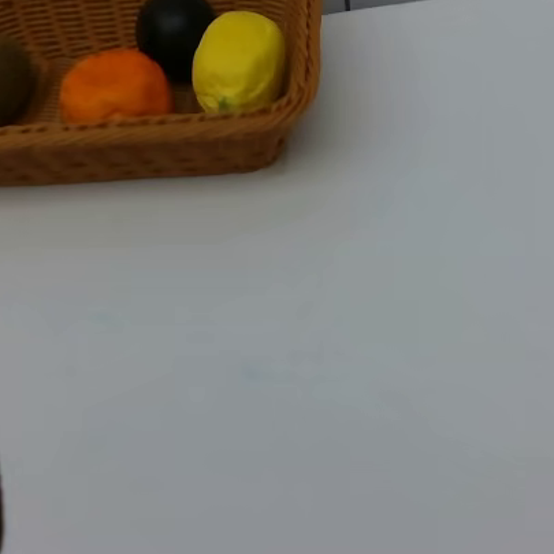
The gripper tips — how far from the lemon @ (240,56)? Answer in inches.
roughly 17.4 inches
